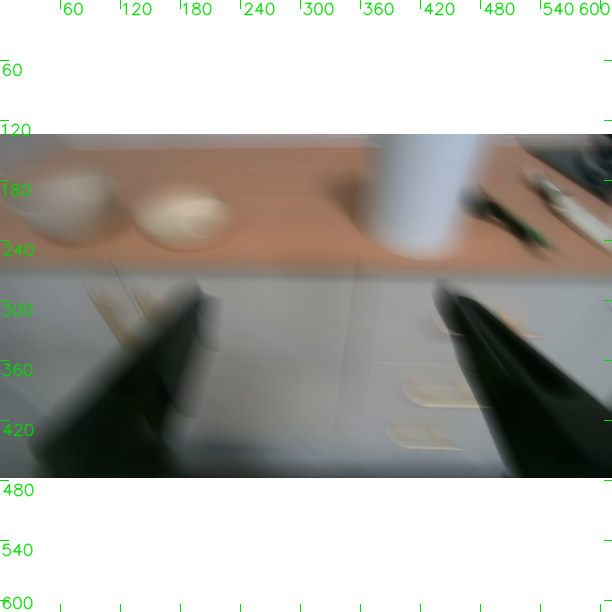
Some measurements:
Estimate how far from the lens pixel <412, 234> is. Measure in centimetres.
41.8 centimetres.
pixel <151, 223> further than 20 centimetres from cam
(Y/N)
Y.
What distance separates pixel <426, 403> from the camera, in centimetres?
73.3 centimetres.
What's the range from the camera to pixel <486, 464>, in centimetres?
93.2 centimetres.
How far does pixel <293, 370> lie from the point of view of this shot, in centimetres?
66.4 centimetres.
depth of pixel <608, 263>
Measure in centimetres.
43.0 centimetres.
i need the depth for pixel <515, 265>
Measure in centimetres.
43.3 centimetres.
